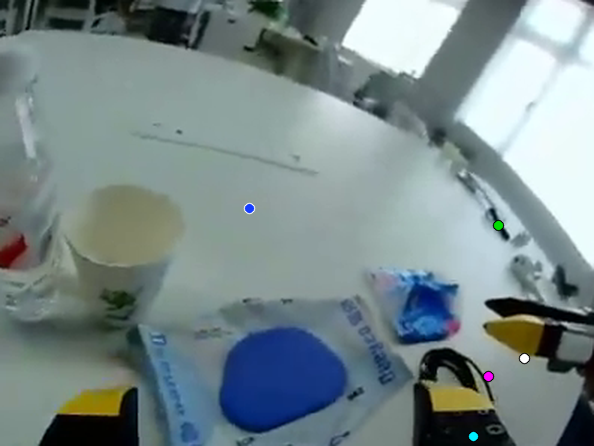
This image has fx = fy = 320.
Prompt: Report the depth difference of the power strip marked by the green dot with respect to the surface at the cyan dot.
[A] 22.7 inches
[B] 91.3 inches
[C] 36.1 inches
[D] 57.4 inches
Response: [C]

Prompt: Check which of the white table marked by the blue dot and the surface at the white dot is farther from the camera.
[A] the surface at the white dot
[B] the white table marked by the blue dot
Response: [A]

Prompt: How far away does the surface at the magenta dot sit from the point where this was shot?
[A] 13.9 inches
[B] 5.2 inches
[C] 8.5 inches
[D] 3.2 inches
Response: [A]

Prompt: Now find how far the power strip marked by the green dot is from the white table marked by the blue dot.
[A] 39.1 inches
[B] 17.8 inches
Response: [A]

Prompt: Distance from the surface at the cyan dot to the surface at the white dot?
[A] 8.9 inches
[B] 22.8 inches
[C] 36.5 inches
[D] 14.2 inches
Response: [B]

